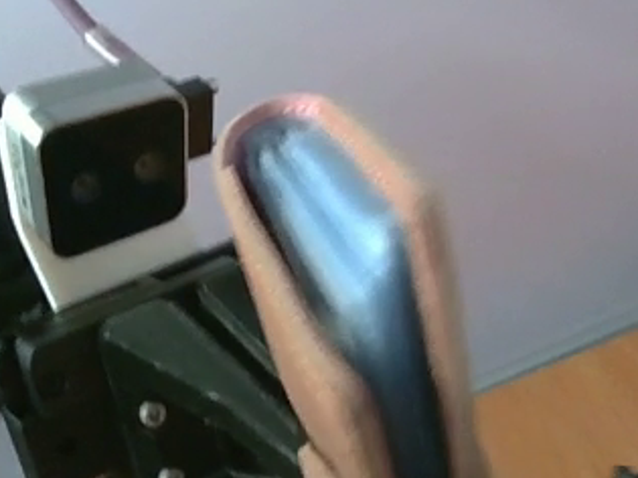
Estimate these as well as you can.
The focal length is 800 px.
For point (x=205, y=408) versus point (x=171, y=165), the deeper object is point (x=171, y=165).
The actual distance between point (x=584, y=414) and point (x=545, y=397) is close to 4.1 cm.
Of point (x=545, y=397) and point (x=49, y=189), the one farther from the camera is point (x=545, y=397).
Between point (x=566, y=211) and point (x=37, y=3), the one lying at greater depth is point (x=566, y=211).
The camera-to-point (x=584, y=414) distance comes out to 65.8 cm.
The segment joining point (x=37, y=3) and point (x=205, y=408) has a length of 50.7 cm.
